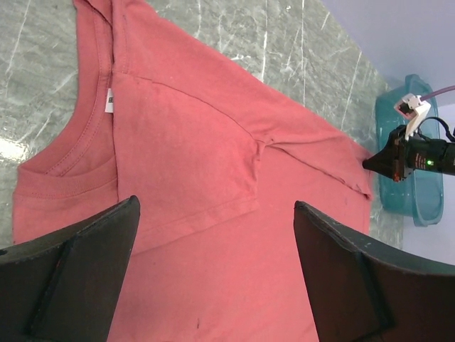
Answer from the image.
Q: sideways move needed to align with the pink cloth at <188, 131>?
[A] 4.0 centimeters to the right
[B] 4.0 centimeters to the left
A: B
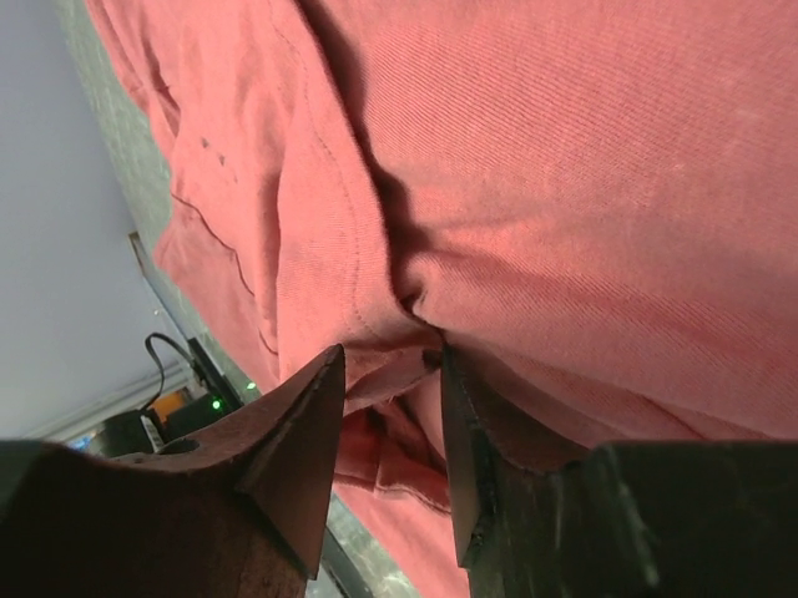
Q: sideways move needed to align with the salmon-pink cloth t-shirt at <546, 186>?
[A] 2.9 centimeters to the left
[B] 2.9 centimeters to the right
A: B
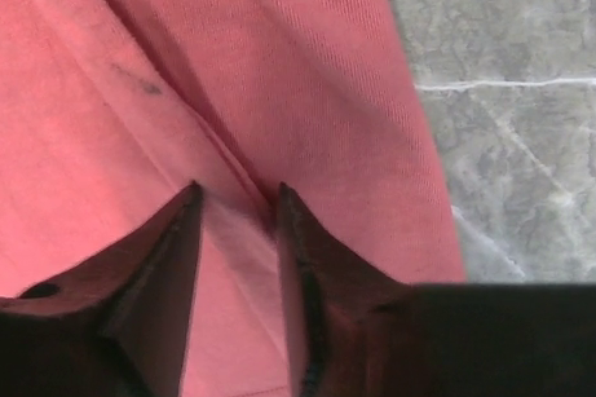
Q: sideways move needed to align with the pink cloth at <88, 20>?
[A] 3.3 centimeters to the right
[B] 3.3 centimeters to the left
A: B
